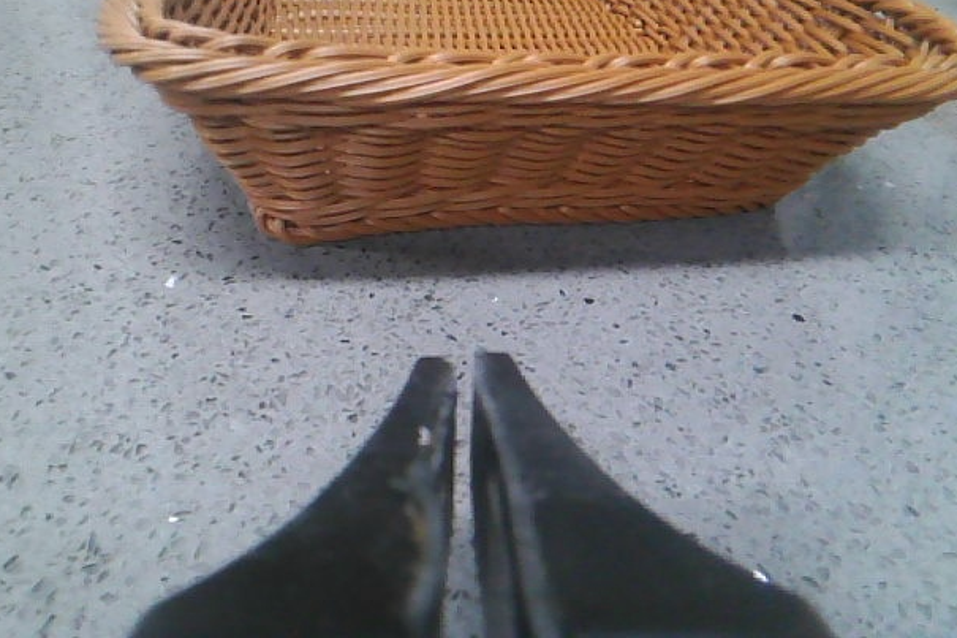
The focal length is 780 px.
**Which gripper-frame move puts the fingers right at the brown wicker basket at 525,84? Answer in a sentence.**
The TCP reaches the brown wicker basket after a tool-frame translation of 1.6 centimetres right, 3.9 centimetres up and 8.2 centimetres forward.

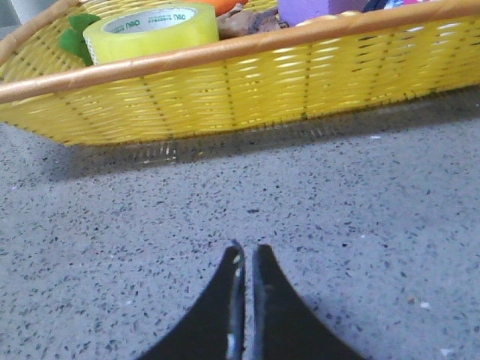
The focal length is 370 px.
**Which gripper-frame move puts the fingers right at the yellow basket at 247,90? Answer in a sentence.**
The TCP reaches the yellow basket at 247,90 after a tool-frame translation of 0.4 centimetres right, 4.0 centimetres up and 12.1 centimetres forward.

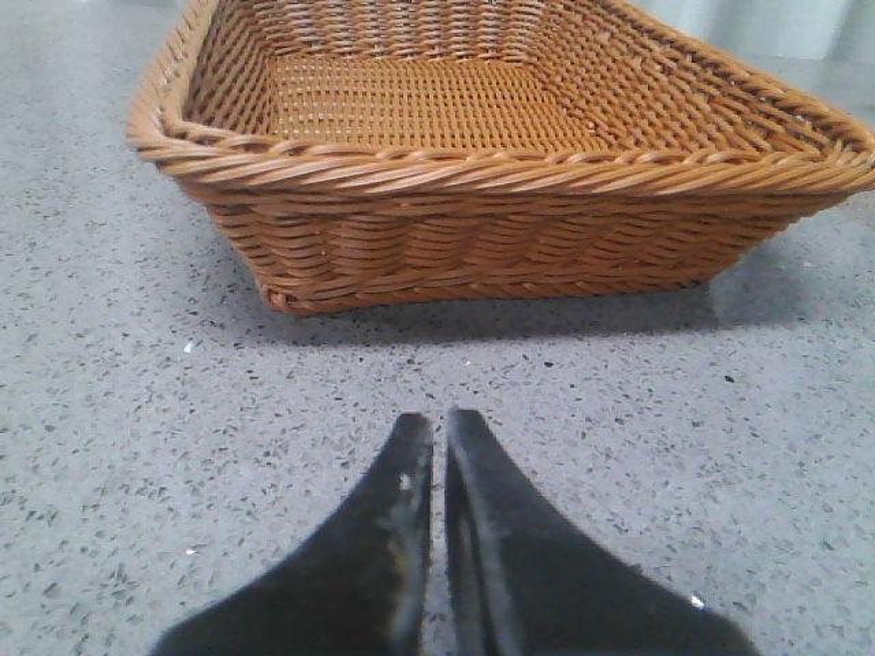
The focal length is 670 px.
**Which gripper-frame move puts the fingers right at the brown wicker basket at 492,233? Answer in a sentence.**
The TCP reaches the brown wicker basket at 492,233 after a tool-frame translation of 1.9 centimetres right, 1.9 centimetres up and 10.4 centimetres forward.

